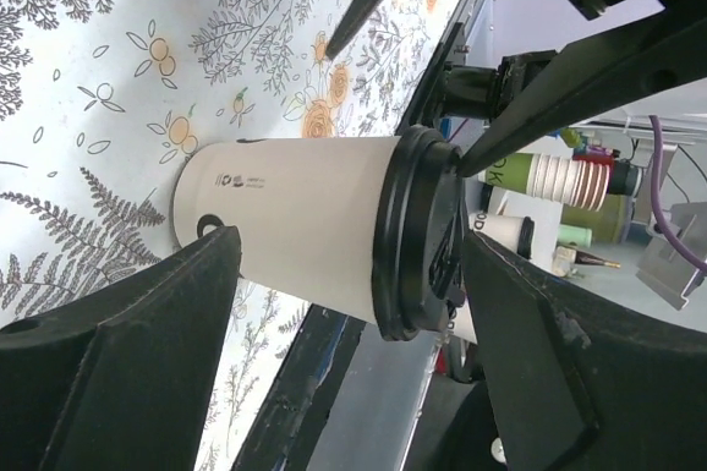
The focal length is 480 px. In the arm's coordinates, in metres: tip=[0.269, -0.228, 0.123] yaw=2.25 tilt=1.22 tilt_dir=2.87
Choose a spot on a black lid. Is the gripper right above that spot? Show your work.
Black lid: pixel (420, 220)
Spot straight below the gripper: (114, 193)
Offset right in the image ≈ 0.025 m
Offset up in the image ≈ 0.001 m
Image right, in the arm's axes = (cos(yaw), sin(yaw)) = (cos(2.25), sin(2.25)) = (-0.628, 0.778)
Image up, in the arm's axes = (-sin(yaw), cos(yaw)) = (-0.778, -0.628)
Move = offset right × image right + offset up × image up = 0.025 × (-0.628, 0.778) + 0.001 × (-0.778, -0.628) = (-0.016, 0.019) m
Target = tip + move = (0.269, -0.228) + (-0.016, 0.019) = (0.253, -0.209) m
Length of the move = √((-0.016)² + 0.019²) = 0.025 m
Lined up (within 0.02 m)? 0.025 ≥ 0.02, so no
